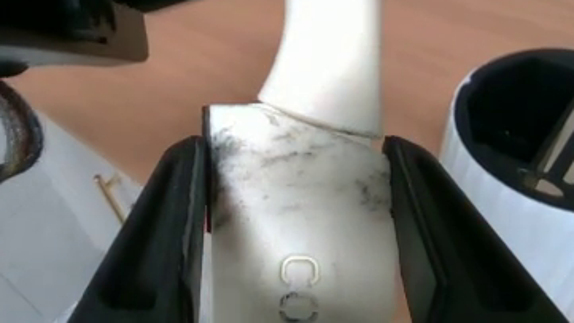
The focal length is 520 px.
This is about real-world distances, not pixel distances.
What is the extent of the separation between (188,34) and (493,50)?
1.565ft

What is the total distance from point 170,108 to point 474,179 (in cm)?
50.2

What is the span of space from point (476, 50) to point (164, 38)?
489 millimetres

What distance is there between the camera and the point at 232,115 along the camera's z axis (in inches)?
5.94

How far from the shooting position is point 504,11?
0.798 meters

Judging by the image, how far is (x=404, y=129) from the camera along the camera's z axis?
0.626 metres

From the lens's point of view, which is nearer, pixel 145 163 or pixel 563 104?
pixel 563 104

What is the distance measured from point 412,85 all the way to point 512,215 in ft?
1.290

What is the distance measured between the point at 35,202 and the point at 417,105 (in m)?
0.845

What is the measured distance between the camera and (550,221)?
300 mm

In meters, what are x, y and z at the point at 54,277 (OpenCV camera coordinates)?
(-0.563, 0.282, 1.218)

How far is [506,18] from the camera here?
0.787 m

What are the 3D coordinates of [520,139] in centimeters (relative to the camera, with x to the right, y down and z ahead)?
(16.3, -1.5, 37.2)

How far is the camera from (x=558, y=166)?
0.326 meters

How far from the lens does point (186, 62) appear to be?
809mm

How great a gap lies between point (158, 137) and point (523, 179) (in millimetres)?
482

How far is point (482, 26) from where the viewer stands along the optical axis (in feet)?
2.552

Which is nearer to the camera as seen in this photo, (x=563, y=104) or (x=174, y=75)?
(x=563, y=104)

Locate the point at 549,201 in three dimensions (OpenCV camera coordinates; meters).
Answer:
(0.148, 0.023, 0.302)

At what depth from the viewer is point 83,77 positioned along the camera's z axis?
81.2 cm
